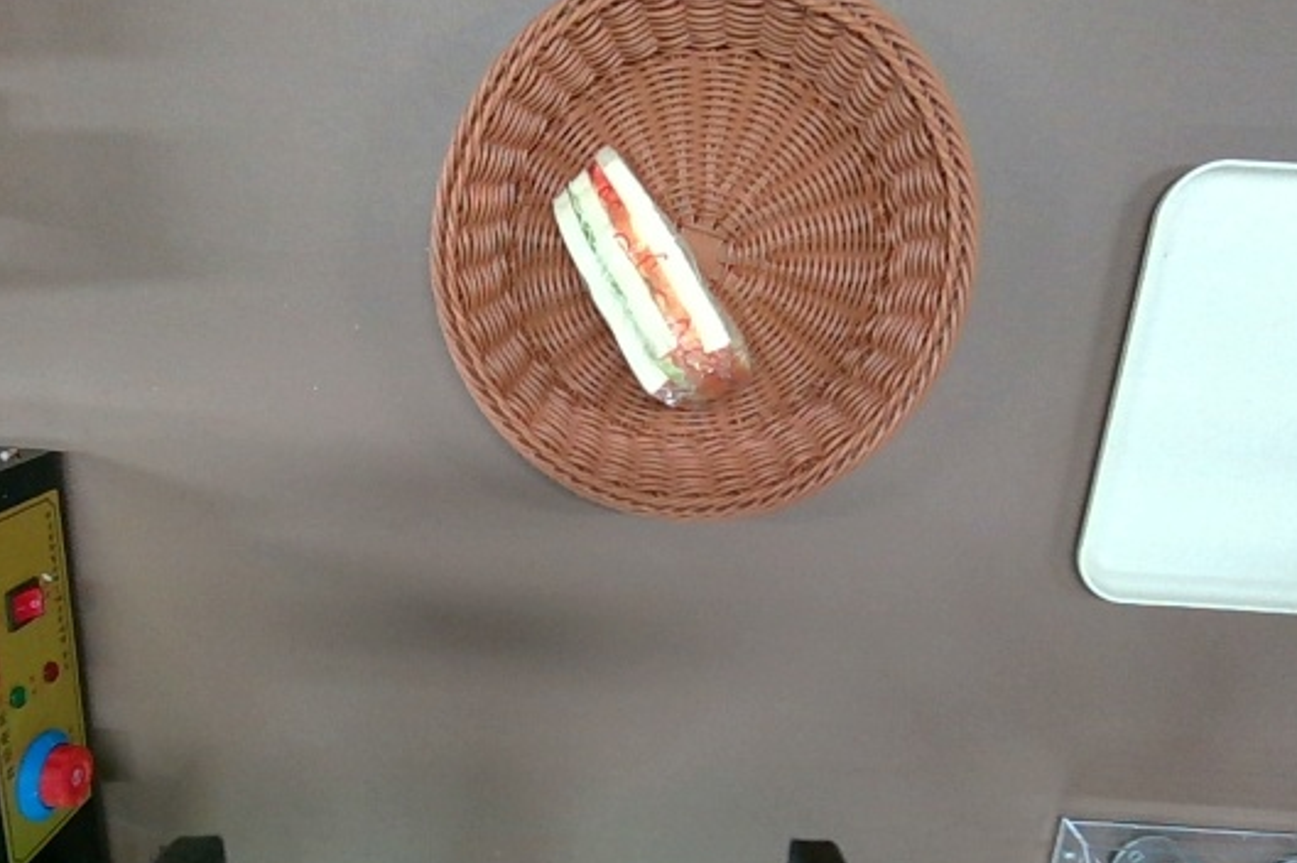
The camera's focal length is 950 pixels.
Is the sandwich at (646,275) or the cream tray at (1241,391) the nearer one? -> sandwich
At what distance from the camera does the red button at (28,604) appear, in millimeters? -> 589
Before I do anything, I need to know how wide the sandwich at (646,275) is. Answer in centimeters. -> 5.2
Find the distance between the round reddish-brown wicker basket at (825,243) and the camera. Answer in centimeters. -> 54.4
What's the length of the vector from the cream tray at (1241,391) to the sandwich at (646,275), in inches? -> 15.0
